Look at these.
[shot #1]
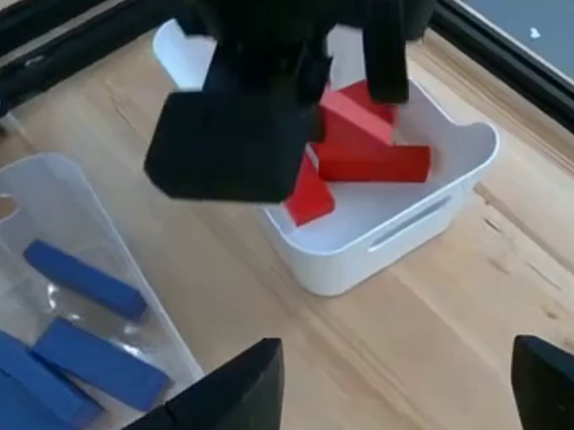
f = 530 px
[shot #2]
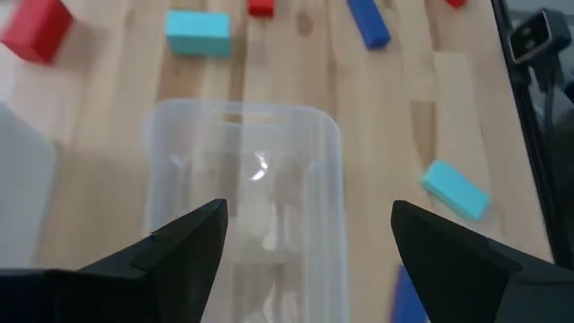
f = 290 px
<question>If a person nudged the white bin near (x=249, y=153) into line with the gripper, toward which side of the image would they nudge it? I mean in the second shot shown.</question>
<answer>Right.</answer>
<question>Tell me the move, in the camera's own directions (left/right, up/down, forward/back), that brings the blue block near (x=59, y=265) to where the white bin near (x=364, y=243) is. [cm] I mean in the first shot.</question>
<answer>Right 18.5 centimeters / up 1.2 centimeters / back 3.9 centimeters.</answer>
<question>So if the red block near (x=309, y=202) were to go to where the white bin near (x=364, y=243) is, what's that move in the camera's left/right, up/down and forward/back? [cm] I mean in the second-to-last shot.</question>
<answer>Right 3.6 centimeters / down 3.1 centimeters / back 7.7 centimeters.</answer>
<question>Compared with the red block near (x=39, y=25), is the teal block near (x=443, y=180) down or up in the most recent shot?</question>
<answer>Down.</answer>
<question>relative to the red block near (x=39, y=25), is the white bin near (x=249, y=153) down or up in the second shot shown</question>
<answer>Down.</answer>
